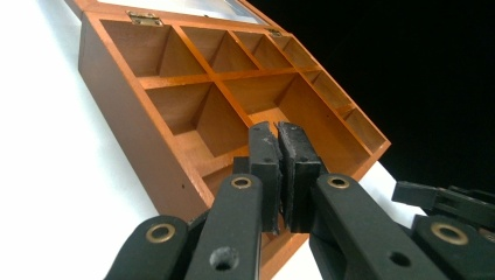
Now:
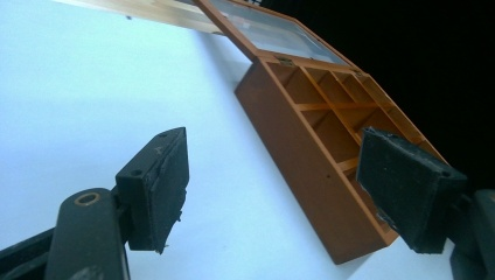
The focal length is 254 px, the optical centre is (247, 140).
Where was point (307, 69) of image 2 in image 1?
[186, 29]
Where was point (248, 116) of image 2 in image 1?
[96, 102]
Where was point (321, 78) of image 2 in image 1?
[219, 41]
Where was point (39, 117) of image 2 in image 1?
out of view
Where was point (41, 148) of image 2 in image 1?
out of view
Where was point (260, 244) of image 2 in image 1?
out of view
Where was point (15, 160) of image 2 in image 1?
out of view
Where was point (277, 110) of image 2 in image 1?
[118, 91]
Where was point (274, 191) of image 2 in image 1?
[122, 212]
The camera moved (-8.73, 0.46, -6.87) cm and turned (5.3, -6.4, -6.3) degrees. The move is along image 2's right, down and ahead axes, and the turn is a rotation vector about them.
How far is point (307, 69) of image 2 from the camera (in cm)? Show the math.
In image 1: (186, 29)
Lens distortion: small
Without the rotation = (186, 29) rotated by (-5.3, 6.4, 6.3) degrees = (227, 53)
Disparity in x = 227 - 307 = -80 px
Pixels from centre = 227 - 247 = -20 px
Depth = (focal length * move right - pixels from centre * move ahead) / disparity = (254 * (-8.73) - (-20) * (-6.87)) / (-80) = (-2217.42 - 137.4) / (-80) = -2354.82 / (-80) = 29.4 cm
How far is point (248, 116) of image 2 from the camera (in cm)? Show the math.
In image 1: (96, 102)
Lens distortion: small
Without the rotation = (96, 102) rotated by (-5.3, 6.4, 6.3) degrees = (137, 113)
Disparity in x = 137 - 248 = -111 px
Pixels from centre = 137 - 247 = -110 px
Depth = (focal length * move right - pixels from centre * move ahead) / disparity = (254 * (-8.73) - (-110) * (-6.87)) / (-111) = (-2217.42 - 755.7) / (-111) = -2973.12 / (-111) = 26.8 cm
